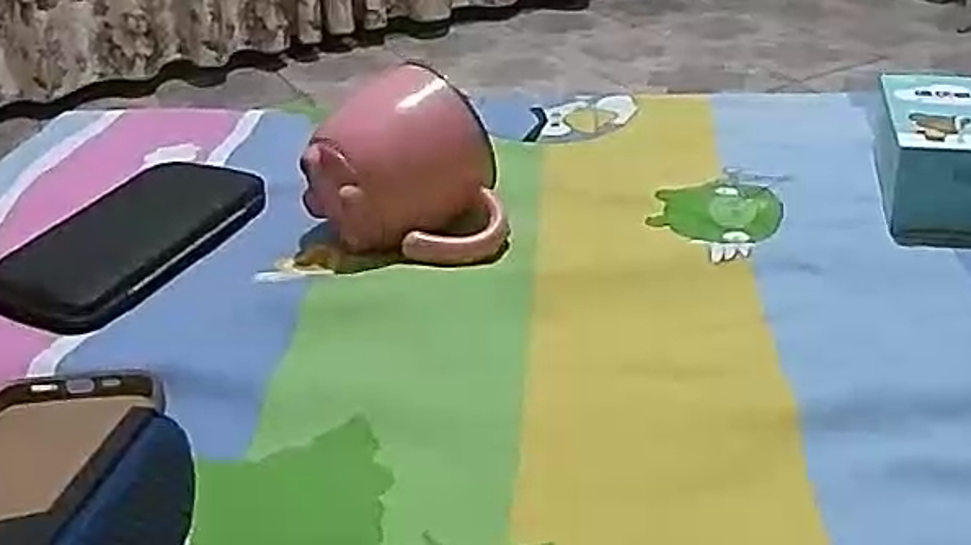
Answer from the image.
Query: What gripper opening do I need for the pink mug at (x=395, y=167)?
A. 0.14 metres B. 0.09 metres C. 0.21 metres D. 0.06 metres
Result: B.
Query: Which is closer: the phone at (x=41, y=433), the pink mug at (x=395, y=167)?
A. the pink mug B. the phone
Result: B.
Query: So how far away from us is the light blue tissue box at (x=957, y=146) in this picture?
A. 0.24 metres B. 0.13 metres C. 0.07 metres D. 0.45 metres
Result: D.
